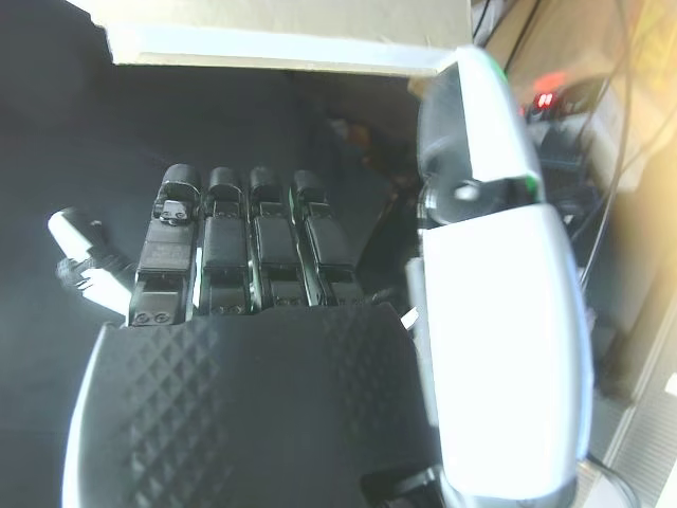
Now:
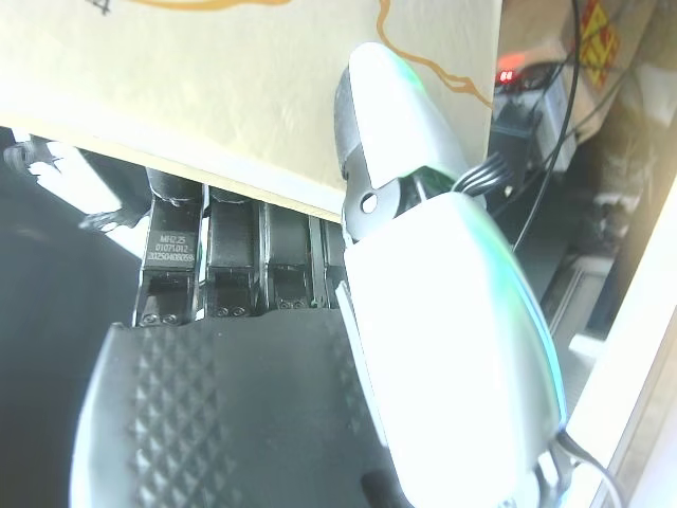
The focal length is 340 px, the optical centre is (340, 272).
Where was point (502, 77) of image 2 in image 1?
[541, 102]
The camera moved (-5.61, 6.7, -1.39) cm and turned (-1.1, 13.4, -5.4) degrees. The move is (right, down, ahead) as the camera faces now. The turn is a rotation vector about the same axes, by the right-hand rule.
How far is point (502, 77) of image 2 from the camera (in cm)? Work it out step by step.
Same point in image 1: (541, 102)
Lens distortion: too large to triangulate
Depth ≈ 40.8 cm
